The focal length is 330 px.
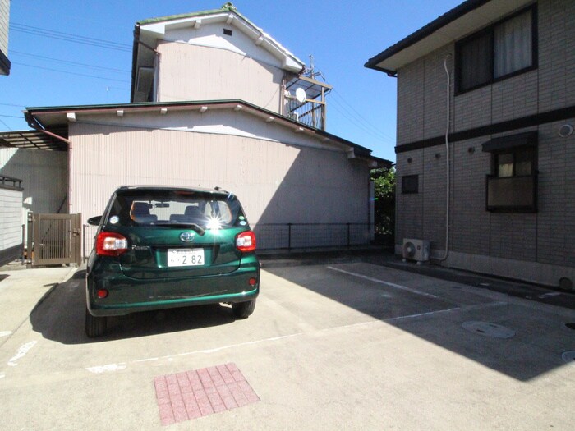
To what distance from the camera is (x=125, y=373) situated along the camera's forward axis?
2707 mm

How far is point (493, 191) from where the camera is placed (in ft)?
22.6

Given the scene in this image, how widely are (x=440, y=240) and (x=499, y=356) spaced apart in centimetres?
556

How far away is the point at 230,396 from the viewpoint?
2387mm

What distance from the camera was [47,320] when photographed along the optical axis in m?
3.97

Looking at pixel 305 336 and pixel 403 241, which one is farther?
pixel 403 241

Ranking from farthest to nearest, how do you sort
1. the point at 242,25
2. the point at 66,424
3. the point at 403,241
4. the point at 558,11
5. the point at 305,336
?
1. the point at 242,25
2. the point at 403,241
3. the point at 558,11
4. the point at 305,336
5. the point at 66,424

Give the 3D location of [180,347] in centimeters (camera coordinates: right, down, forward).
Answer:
(-104, 128, 322)

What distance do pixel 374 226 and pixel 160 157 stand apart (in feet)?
26.6

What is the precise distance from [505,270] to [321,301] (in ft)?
14.4

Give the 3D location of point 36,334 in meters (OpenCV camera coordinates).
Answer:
(-2.67, 1.27, 3.53)

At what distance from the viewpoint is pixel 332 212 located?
1130 centimetres

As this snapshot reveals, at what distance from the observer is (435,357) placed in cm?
306

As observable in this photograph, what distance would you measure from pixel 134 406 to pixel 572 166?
7206 mm

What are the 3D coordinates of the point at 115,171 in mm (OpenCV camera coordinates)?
(-4315, -1092, 8328)

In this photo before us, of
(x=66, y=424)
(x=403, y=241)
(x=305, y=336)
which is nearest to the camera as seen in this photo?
(x=66, y=424)

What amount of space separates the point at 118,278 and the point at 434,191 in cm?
764

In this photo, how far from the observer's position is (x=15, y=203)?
5910 millimetres

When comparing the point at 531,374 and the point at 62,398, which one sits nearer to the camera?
the point at 62,398

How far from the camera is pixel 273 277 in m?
6.90

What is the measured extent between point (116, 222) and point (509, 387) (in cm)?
363

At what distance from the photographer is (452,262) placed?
7.96 m

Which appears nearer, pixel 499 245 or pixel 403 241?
pixel 499 245
